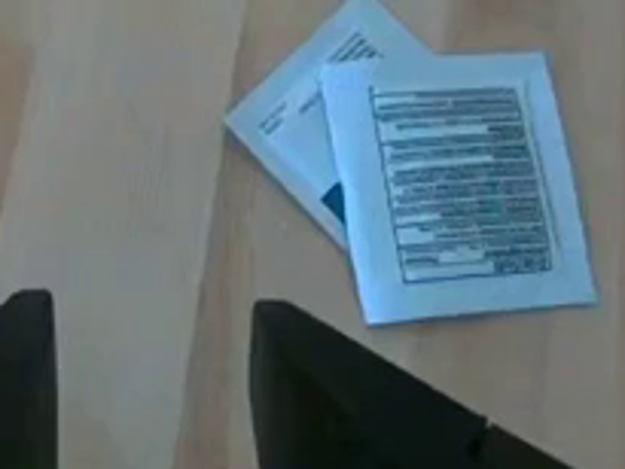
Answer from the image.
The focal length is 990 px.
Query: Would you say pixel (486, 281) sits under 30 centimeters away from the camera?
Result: yes
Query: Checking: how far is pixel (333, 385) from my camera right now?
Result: The camera is 9 centimeters from pixel (333, 385).
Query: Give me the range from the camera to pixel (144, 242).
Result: 20 centimeters, roughly.
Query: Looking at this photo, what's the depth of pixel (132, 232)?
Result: Looks like 20 centimeters.
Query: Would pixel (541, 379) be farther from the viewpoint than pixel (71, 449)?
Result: yes
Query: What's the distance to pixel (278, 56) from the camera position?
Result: Looks like 22 centimeters.
